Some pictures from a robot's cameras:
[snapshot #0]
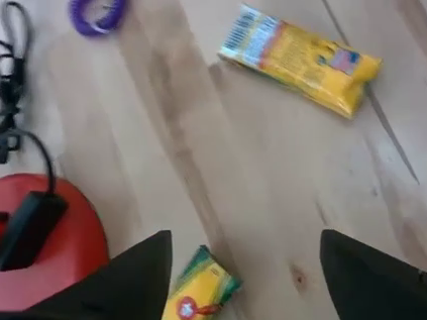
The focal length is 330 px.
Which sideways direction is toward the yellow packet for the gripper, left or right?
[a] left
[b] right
[b] right
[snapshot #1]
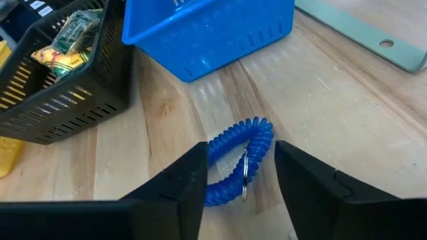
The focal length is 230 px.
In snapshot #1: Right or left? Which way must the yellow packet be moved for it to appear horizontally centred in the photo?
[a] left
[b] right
[b] right
